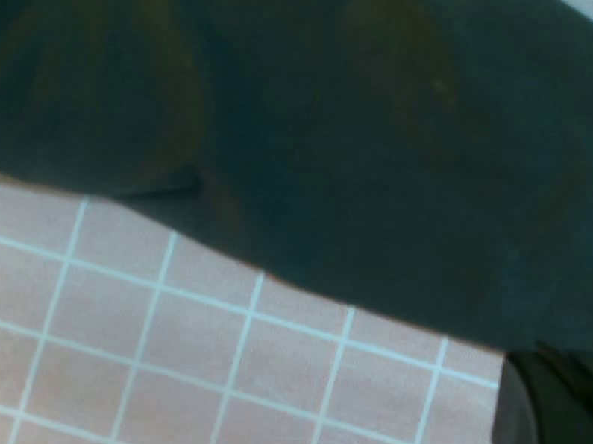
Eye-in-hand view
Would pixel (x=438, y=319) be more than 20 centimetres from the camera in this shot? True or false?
True.
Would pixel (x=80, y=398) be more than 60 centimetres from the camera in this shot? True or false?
False.
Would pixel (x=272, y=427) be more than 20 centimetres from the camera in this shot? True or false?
True.
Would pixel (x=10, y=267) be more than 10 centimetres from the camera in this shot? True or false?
True.
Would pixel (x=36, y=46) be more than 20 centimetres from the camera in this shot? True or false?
True.
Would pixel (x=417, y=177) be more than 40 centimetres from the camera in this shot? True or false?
False.
